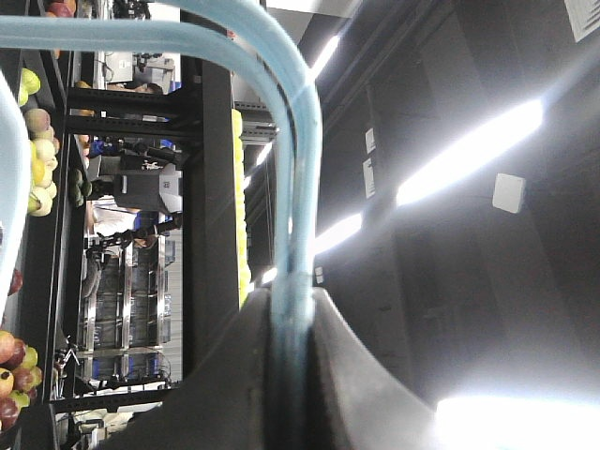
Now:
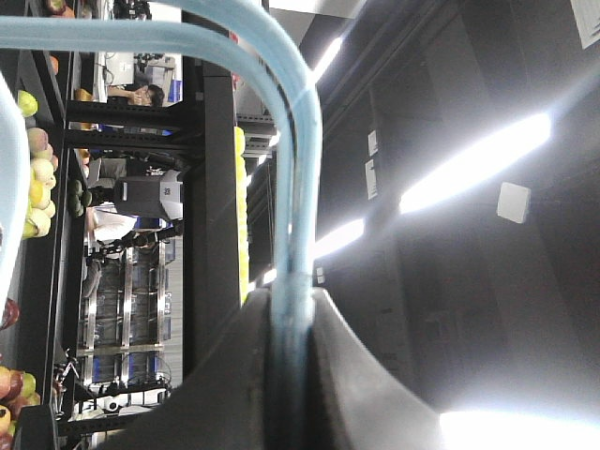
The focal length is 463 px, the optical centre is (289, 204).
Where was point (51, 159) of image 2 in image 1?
[52, 141]
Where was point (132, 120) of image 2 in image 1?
[132, 107]
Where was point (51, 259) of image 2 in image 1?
[52, 239]
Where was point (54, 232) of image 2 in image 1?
[56, 214]
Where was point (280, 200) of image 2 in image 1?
moved
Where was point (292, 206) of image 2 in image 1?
moved
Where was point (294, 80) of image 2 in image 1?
moved
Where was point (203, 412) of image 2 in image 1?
on the gripper
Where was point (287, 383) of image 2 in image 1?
on the gripper
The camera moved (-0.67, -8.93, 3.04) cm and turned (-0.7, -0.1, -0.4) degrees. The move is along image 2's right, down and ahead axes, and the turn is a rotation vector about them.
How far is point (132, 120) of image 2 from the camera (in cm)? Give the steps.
Match in image 1: (132, 107)
Lens distortion: small
Without the rotation = (132, 107) rotated by (0.7, 0.1, 0.4) degrees = (133, 100)
Shift in y = 100 - 120 = -20 px
Pixels from centre = 100 - 204 = -104 px
Depth = (focal length * move down - pixels from centre * move ahead) / shift = (463 * (-8.93) - (-104) * 3.04) / (-20) = (-4134.59 - (-316.16)) / (-20) = -3818.43 / (-20) = 190.9 cm
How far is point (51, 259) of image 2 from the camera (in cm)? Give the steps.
Match in image 1: (52, 239)
Lens distortion: small
Without the rotation = (52, 239) rotated by (0.7, 0.1, 0.4) degrees = (53, 232)
Shift in y = 232 - 259 = -27 px
Pixels from centre = 232 - 204 = 28 px
Depth = (focal length * move down - pixels from centre * move ahead) / shift = (463 * (-8.93) - 28 * 3.04) / (-27) = (-4134.59 - 85.12) / (-27) = -4219.71 / (-27) = 156.3 cm
